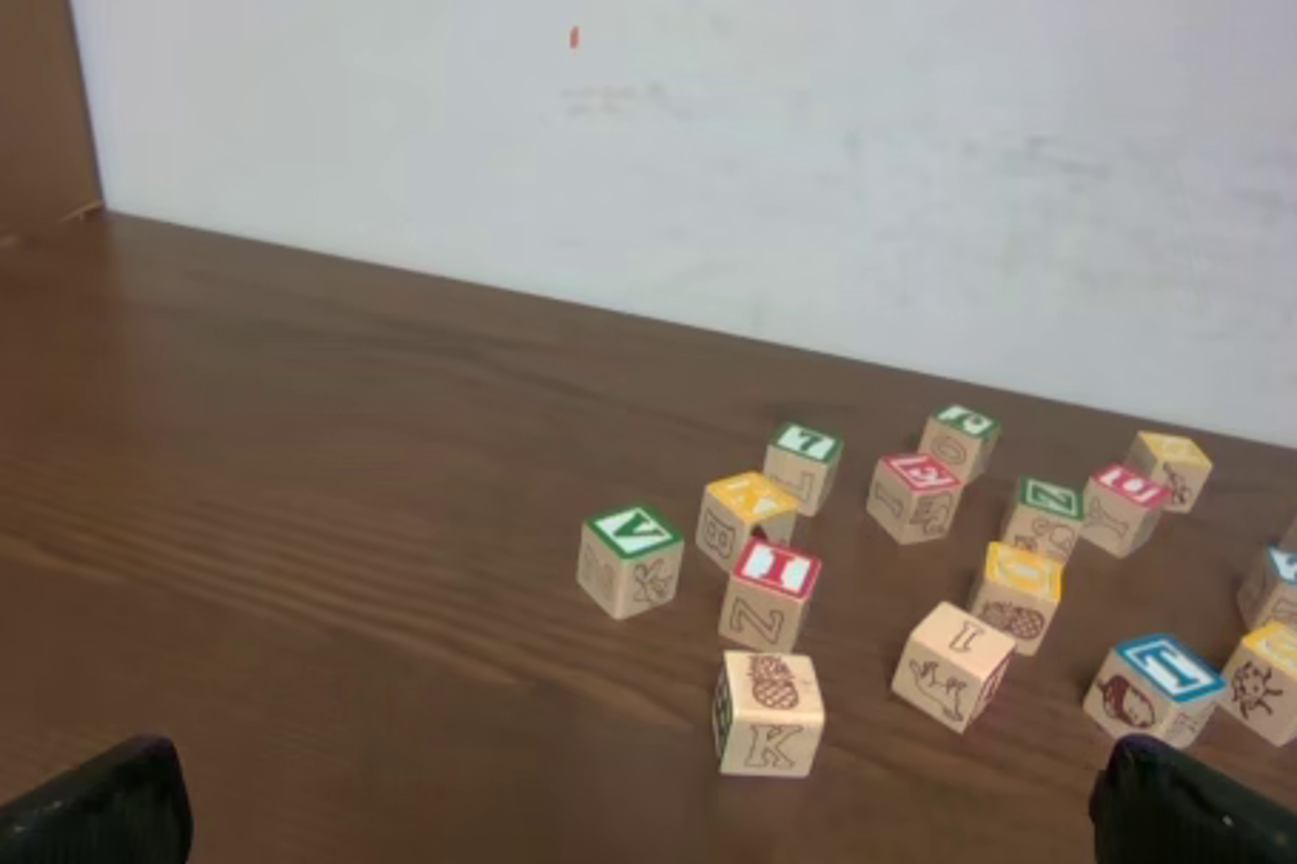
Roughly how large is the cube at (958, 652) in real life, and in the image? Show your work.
Physical size ≈ 3.9 cm
Edges: (925, 710), (978, 619)
Apparent size = √((978 - 925)² + (710 - 619)²) = 105 px
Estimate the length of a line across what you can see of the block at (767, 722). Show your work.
Physical size ≈ 3.9 cm
Edges: (765, 773), (772, 654)
Apparent size = √((772 - 765)² + (773 - 654)²) = 119 px
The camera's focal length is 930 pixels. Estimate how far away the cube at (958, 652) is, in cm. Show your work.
Distance = focal length · physical size / apparent size = 930 · 3.9 / 105 = 34.5 cm
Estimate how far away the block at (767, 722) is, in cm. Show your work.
Distance = focal length · physical size / apparent size = 930 · 3.9 / 119 = 30.5 cm
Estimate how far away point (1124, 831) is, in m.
0.09
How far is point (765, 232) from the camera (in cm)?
59.1
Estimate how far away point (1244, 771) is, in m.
0.34
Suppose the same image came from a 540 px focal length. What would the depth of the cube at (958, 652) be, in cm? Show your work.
Distance = focal length · physical size / apparent size = 540 · 3.9 / 105 = 20.1 cm
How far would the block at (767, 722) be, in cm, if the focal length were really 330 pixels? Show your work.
Distance = focal length · physical size / apparent size = 330 · 3.9 / 119 = 10.8 cm
